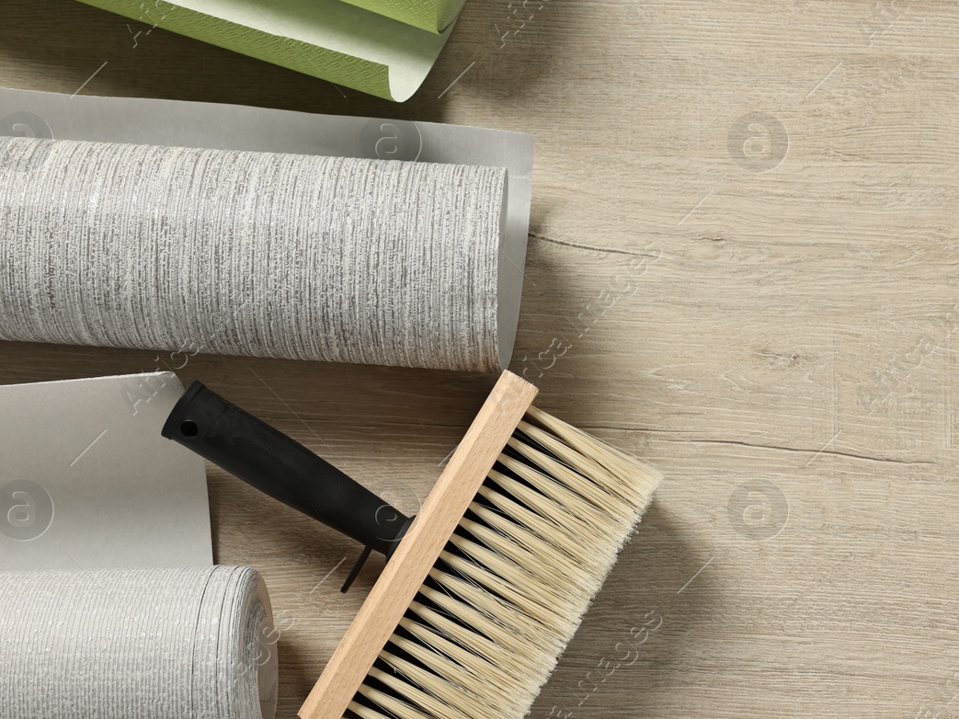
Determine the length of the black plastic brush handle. At its longest, the black plastic brush handle measures roughly 10.9 cm.
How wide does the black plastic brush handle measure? In reality, the black plastic brush handle is 2.4 cm wide.
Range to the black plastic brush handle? The distance from the camera to the black plastic brush handle is 50.1 cm.
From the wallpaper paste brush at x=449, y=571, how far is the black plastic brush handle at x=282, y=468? The straight-line distance between the wallpaper paste brush at x=449, y=571 and the black plastic brush handle at x=282, y=468 is 8.4 cm.
